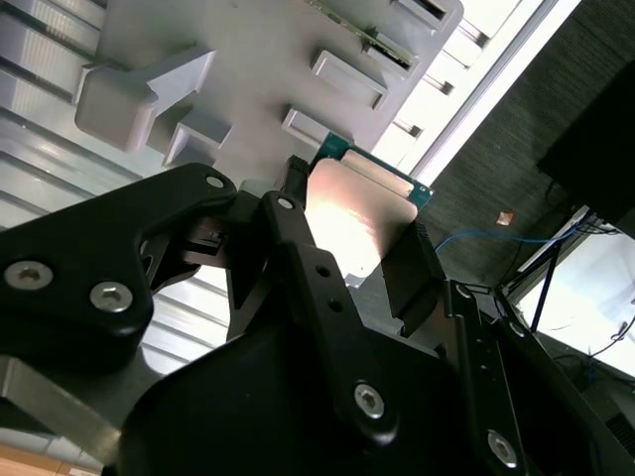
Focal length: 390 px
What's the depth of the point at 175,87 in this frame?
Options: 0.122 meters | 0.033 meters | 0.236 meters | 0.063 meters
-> 0.236 meters
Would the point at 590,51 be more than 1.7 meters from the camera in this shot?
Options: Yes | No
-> No
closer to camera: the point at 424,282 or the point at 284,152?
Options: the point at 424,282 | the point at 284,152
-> the point at 424,282
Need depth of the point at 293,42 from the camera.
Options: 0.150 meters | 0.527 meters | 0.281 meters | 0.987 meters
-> 0.281 meters
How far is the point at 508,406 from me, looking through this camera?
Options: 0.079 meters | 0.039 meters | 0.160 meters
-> 0.079 meters
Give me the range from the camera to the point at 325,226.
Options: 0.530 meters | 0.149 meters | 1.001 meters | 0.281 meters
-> 0.149 meters
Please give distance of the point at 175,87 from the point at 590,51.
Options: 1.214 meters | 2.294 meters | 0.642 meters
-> 1.214 meters
